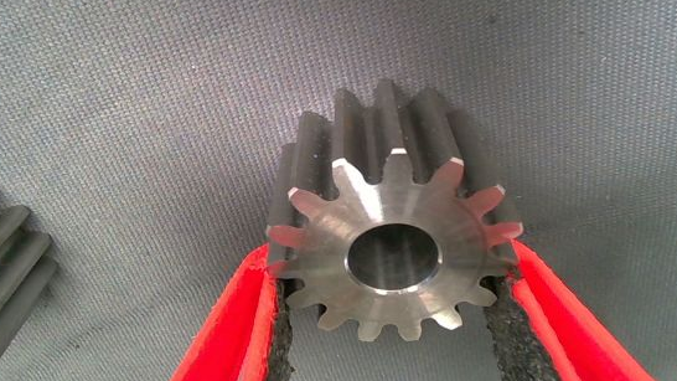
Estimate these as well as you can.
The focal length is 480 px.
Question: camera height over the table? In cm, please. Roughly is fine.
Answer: 8 centimeters.

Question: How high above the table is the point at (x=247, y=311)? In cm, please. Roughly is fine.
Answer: 3 centimeters.

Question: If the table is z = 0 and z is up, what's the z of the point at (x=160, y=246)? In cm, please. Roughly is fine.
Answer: 0 centimeters.

